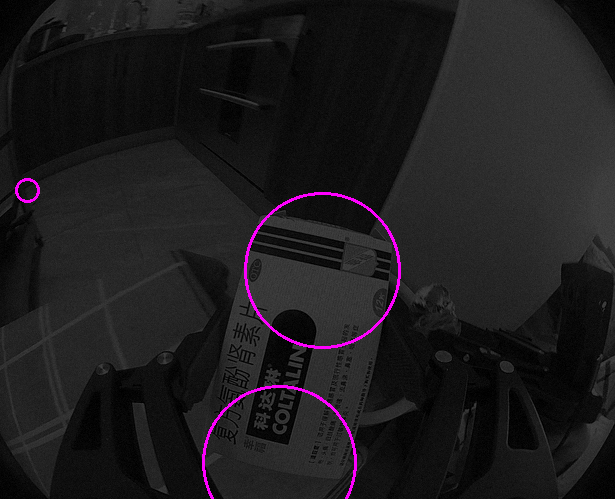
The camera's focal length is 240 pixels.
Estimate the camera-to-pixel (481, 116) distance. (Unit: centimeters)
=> Its depth is about 20 centimeters.
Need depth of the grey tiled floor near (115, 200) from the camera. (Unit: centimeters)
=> Estimated at 73 centimeters.
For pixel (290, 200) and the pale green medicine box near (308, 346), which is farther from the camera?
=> Pixel (290, 200) is further.
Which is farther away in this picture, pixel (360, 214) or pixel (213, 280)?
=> Pixel (360, 214), I'd say.
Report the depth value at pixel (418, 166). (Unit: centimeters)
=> Looks like 30 centimeters.
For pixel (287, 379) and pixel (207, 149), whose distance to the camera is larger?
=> The more distant is pixel (207, 149).
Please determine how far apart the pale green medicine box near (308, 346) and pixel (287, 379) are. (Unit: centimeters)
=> About 2 centimeters apart.
